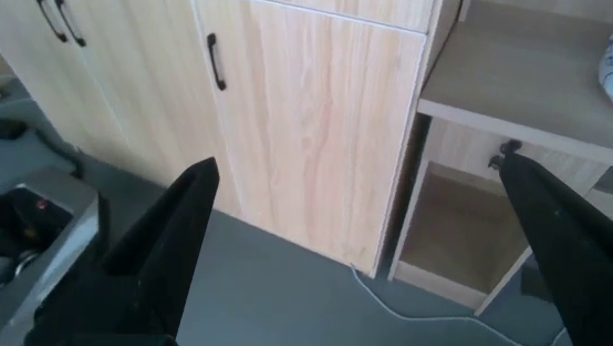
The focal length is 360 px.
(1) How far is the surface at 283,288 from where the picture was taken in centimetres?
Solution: 108.1 centimetres.
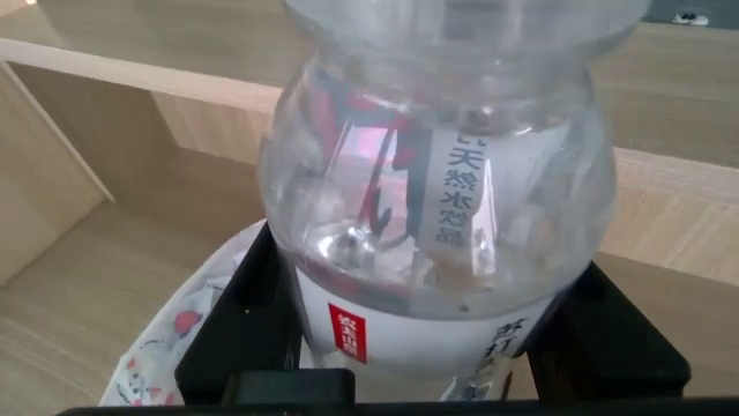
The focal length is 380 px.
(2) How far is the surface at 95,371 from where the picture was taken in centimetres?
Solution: 38.1 centimetres.
